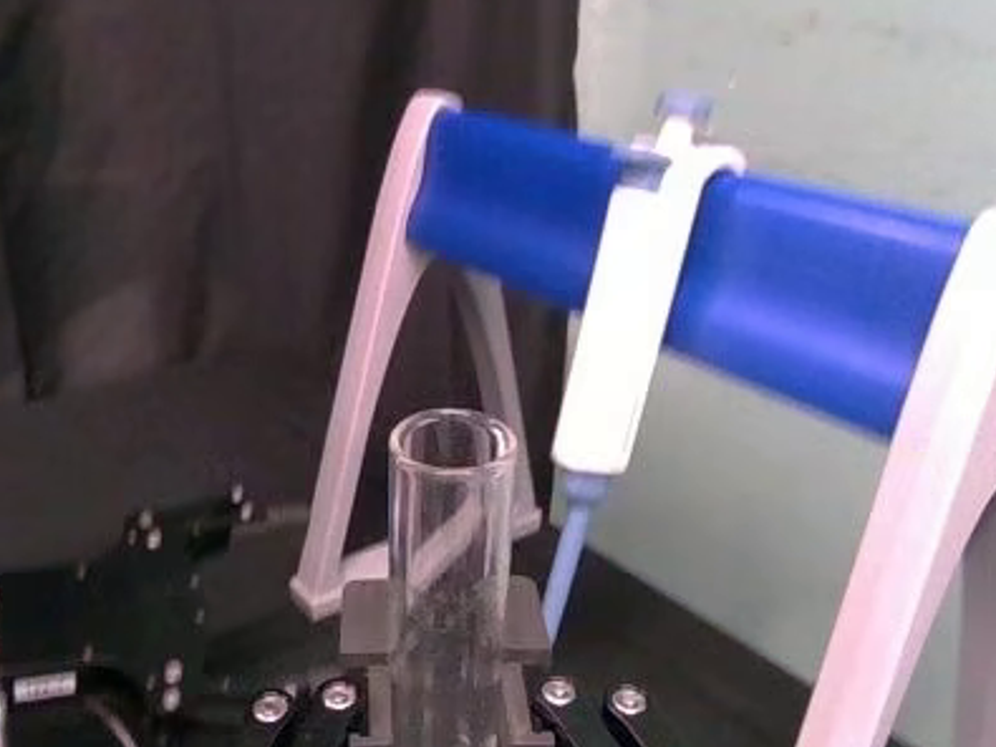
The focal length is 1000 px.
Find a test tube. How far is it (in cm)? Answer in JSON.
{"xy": [452, 455], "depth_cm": 14.2}
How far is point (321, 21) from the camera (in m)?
0.802
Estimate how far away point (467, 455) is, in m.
0.142
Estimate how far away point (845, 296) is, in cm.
31.8
